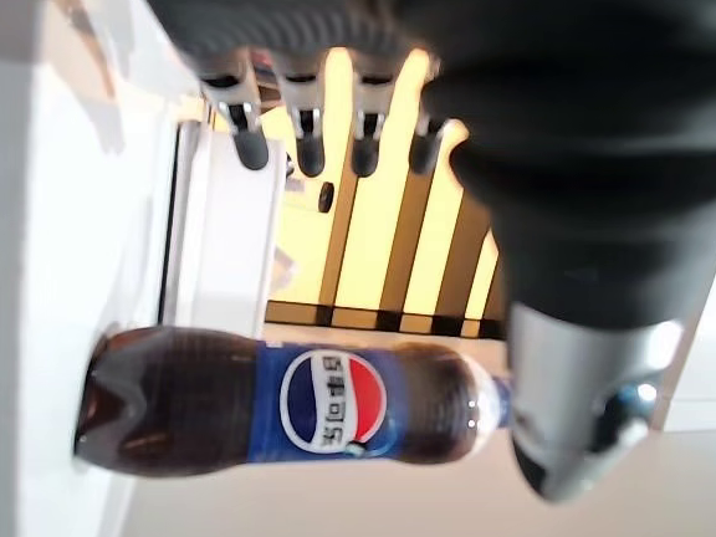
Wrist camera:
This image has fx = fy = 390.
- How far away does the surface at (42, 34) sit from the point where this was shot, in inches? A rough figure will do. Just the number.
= 3
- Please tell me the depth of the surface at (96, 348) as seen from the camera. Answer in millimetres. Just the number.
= 177
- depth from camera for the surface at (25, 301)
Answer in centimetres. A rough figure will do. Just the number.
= 10
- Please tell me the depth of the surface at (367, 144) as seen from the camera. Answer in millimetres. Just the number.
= 196
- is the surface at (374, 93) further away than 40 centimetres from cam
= No
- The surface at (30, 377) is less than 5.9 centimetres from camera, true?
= No
